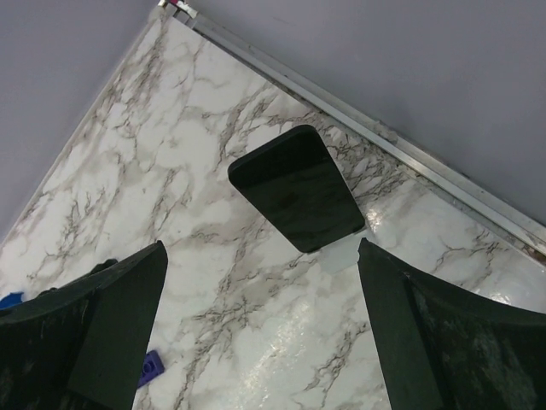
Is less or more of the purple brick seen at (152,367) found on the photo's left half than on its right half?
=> more
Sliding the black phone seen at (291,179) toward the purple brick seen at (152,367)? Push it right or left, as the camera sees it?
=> left
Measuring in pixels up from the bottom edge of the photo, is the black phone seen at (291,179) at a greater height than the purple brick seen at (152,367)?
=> yes
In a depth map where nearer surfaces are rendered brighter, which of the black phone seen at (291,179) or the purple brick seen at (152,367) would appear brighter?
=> the black phone
